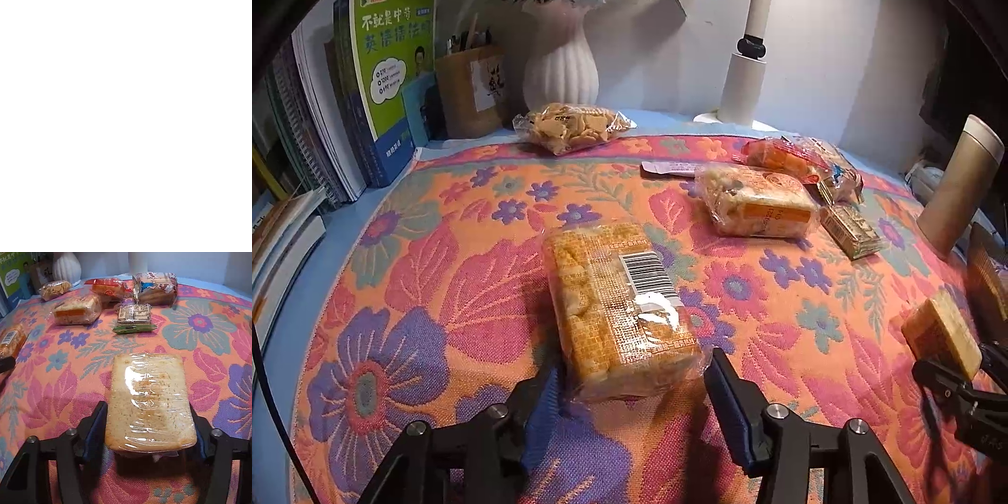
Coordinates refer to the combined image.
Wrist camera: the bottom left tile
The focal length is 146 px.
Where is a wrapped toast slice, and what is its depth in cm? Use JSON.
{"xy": [151, 402], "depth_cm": 9.0}
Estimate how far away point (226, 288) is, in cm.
33.8
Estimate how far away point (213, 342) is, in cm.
17.2
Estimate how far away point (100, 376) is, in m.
0.15
